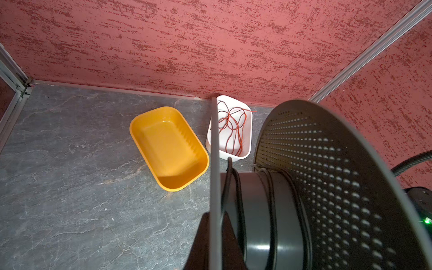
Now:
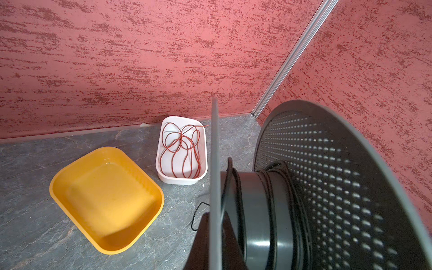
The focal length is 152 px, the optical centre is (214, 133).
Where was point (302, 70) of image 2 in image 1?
[374, 74]
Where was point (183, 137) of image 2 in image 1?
[230, 117]
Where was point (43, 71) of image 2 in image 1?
[138, 36]
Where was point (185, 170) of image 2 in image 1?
[228, 147]
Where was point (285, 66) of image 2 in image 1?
[352, 65]
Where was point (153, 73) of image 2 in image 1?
[220, 52]
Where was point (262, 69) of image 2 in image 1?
[325, 64]
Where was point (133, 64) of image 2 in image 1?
[206, 40]
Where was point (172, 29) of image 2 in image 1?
[250, 10]
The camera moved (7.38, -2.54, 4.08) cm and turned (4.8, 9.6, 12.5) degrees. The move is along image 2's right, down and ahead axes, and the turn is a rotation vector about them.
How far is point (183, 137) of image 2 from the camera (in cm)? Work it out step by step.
Same point in image 1: (230, 117)
Lens distortion: small
Without the rotation = (230, 117) rotated by (-4.8, -9.6, -12.5) degrees = (202, 129)
Parallax in x = 202 - 183 = 19 px
Pixels from centre = 202 - 214 = -12 px
Depth = (focal length * move right - pixels from centre * move ahead) / parallax = (152 * 7.38 - (-12) * 4.08) / 19 = (1121.76 - (-48.96)) / 19 = 1170.72 / 19 = 61.6 cm
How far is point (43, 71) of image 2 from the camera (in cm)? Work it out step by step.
Same point in image 1: (138, 36)
Lens distortion: small, but non-square pixels can throw off triangulation
Estimated depth ≈ 36.1 cm
